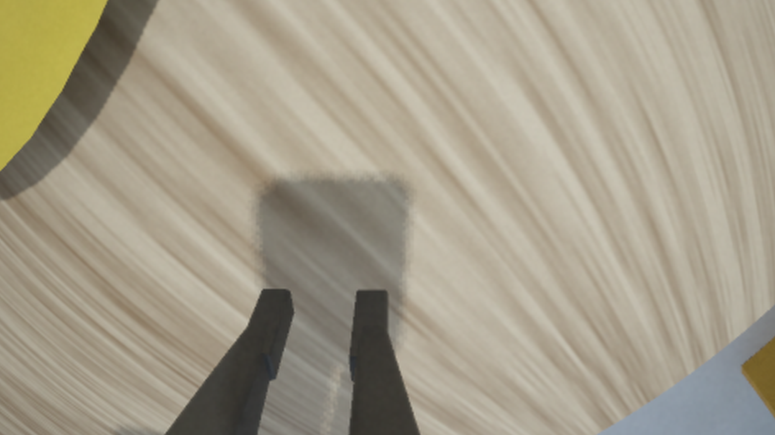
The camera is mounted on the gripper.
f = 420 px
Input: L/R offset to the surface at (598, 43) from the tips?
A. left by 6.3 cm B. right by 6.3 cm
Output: B. right by 6.3 cm
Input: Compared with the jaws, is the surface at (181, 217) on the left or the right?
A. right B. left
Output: B. left
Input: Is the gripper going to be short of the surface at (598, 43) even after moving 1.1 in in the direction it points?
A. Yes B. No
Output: B. No
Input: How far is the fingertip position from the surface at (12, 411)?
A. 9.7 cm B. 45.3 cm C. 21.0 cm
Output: C. 21.0 cm
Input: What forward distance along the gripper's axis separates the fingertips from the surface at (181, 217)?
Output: 1.2 cm.
